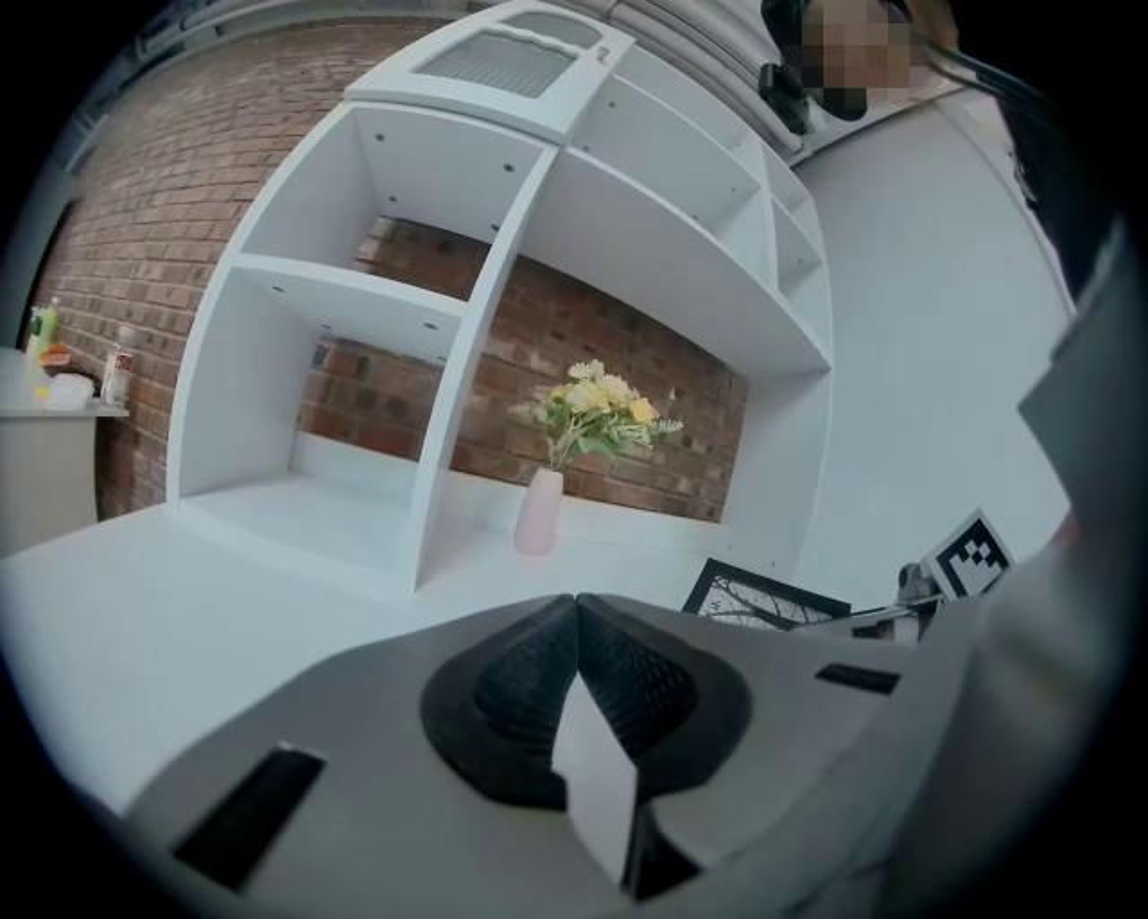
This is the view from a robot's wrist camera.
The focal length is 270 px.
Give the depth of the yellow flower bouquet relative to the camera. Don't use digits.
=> Three hundred seventy-one millimetres.
